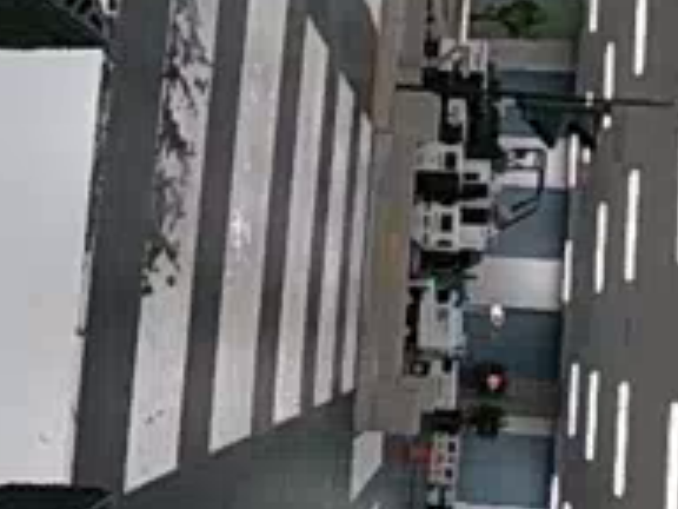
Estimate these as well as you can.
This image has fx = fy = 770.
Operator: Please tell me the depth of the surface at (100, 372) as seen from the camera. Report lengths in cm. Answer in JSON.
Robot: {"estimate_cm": 225.3}
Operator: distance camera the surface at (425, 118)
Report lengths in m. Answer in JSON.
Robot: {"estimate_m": 6.779}
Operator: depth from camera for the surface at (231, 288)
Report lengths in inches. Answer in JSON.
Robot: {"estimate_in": 130.0}
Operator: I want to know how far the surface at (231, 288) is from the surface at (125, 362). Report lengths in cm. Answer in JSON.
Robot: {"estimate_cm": 94.6}
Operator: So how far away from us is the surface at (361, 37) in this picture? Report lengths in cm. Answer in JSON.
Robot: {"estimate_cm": 585.6}
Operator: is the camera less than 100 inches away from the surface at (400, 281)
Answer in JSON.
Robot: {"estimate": false}
